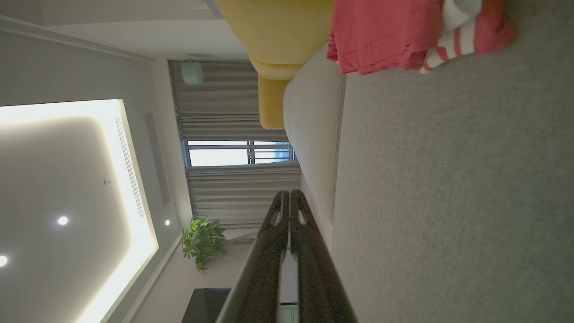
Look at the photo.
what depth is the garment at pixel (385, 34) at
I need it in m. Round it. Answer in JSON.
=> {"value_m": 0.17}
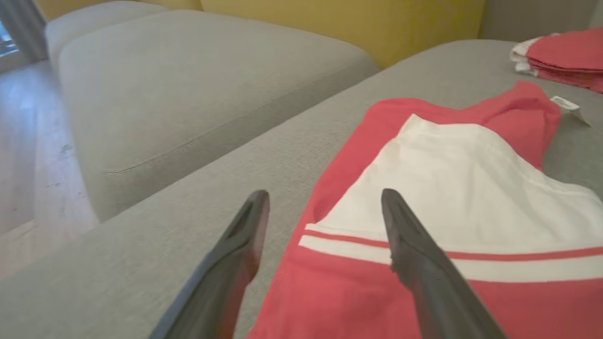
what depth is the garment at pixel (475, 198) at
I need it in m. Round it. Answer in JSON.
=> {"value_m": 0.15}
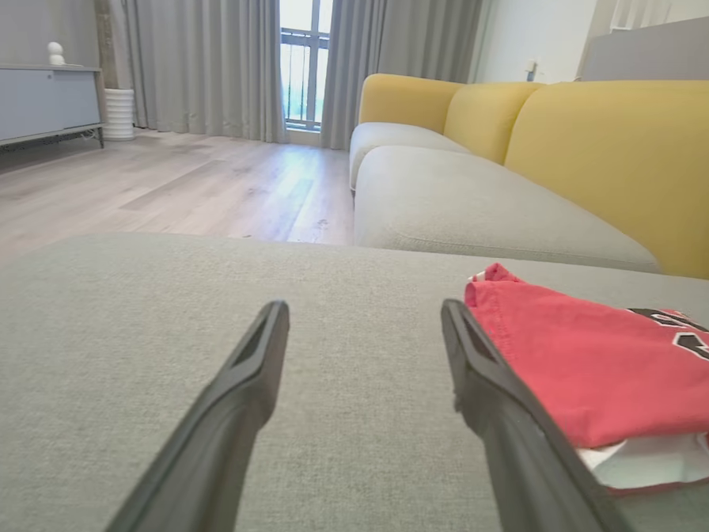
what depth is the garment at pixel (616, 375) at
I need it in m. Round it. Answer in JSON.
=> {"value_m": 0.23}
